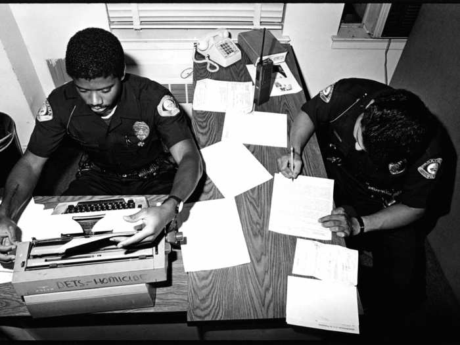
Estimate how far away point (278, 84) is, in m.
1.854
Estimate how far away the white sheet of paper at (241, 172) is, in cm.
143.4
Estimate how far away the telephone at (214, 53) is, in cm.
195.8
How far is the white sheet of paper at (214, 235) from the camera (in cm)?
120.5
